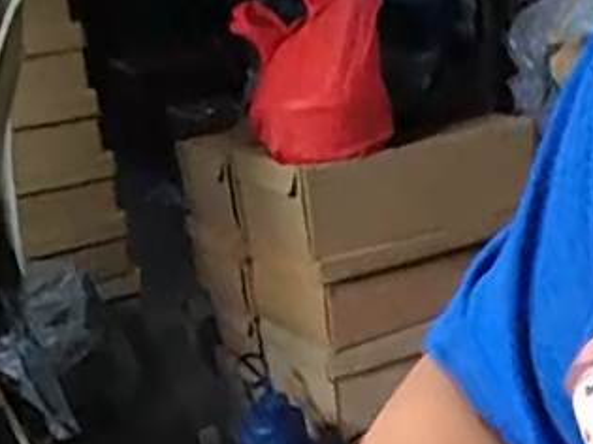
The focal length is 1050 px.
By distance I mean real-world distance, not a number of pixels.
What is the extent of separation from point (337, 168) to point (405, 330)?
209 millimetres

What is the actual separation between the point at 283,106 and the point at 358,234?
173 mm

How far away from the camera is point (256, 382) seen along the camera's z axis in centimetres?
115.5

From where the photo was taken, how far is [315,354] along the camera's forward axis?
1.224m

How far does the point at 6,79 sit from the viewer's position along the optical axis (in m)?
0.907

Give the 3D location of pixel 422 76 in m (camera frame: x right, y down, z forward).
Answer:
(0.142, -0.164, 1.175)

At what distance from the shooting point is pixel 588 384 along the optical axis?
0.738 ft

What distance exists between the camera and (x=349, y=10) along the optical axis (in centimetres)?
107.6

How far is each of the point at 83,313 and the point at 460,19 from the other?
829mm

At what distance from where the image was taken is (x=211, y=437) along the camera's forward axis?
74.98 inches

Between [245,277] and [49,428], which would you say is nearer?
[49,428]

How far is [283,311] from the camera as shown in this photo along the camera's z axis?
1239 mm

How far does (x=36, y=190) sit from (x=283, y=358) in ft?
2.722

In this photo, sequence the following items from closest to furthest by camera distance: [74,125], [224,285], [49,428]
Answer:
[49,428] → [224,285] → [74,125]

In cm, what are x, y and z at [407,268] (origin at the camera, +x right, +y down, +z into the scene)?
(12.6, 5.2, 118.2)

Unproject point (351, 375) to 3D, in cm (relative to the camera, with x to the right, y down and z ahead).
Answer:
(6.0, 16.9, 115.5)

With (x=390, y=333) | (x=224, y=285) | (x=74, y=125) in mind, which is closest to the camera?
(x=390, y=333)

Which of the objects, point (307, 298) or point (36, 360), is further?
point (307, 298)

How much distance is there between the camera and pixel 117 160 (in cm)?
206.7

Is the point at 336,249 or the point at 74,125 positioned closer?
the point at 336,249

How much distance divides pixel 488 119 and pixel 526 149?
70mm

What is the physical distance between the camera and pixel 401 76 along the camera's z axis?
44.69 inches

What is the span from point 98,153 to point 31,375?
39.42 inches
